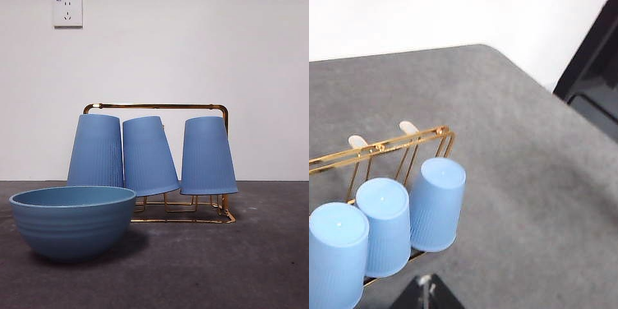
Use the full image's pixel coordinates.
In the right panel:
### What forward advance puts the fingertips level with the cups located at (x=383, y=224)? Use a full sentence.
Along the tool axis, the cups located at (x=383, y=224) sits beyond the tool tip by 25.4 centimeters.

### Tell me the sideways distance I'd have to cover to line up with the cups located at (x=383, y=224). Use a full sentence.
The side offset from the fingertips to the cups located at (x=383, y=224) works out to 4.6 centimeters left.

